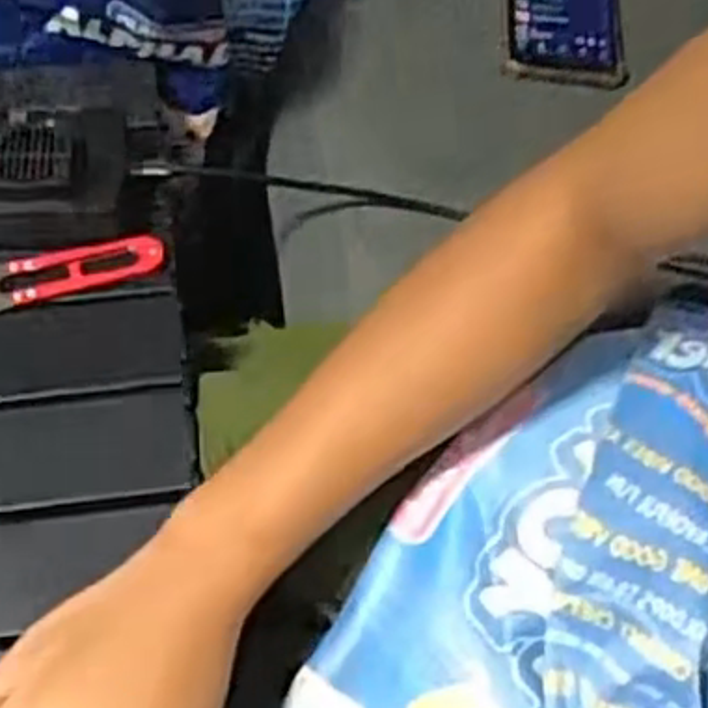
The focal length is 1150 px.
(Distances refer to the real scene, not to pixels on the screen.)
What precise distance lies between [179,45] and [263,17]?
0.10 meters

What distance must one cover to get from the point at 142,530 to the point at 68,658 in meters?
0.09

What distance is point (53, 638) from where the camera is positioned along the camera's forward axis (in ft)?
1.48

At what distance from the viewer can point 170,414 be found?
0.55m

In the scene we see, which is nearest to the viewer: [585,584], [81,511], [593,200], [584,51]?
[593,200]

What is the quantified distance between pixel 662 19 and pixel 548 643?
27.69 inches

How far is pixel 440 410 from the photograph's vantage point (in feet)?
1.48

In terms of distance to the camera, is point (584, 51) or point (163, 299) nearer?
point (163, 299)

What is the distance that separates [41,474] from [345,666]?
166 mm

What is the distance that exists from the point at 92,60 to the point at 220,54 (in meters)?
0.08

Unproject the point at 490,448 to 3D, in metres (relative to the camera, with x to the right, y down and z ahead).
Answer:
(0.061, 0.042, 0.510)

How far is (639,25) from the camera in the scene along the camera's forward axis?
1.02 metres

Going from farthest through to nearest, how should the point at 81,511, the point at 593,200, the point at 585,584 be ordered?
the point at 81,511
the point at 585,584
the point at 593,200

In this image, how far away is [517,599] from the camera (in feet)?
1.58

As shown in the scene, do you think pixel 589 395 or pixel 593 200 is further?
pixel 589 395

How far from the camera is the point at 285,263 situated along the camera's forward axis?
722 mm

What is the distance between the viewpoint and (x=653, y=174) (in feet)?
1.32

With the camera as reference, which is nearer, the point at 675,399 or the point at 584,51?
the point at 675,399

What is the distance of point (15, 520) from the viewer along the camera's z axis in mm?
522

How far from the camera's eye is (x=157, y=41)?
2.165 ft

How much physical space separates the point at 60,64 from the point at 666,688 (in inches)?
19.07

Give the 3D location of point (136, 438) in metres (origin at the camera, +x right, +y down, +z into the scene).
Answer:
(-0.104, 0.040, 0.546)

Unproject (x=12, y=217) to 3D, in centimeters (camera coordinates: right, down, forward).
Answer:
(-17.5, -7.0, 58.7)
